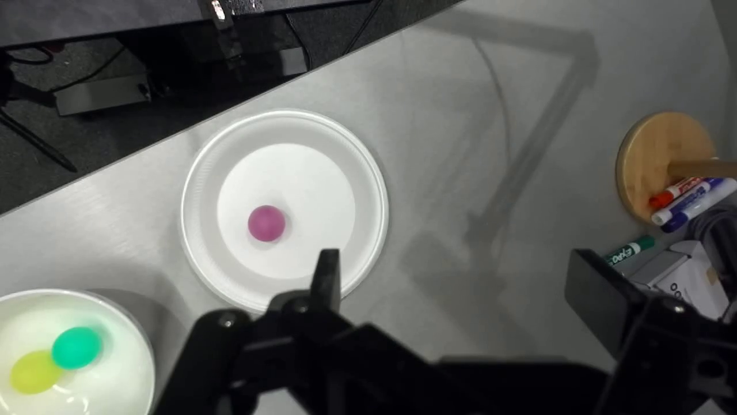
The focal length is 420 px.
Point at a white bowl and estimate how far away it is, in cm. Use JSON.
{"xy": [124, 368], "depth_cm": 43.5}
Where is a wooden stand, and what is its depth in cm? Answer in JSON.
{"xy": [662, 150], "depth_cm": 57.6}
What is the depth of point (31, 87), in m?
1.00
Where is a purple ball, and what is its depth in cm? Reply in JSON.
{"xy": [267, 222], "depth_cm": 43.9}
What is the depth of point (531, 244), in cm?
55.5
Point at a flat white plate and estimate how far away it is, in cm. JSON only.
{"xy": [322, 178], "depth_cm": 48.0}
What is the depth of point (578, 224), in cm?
57.0
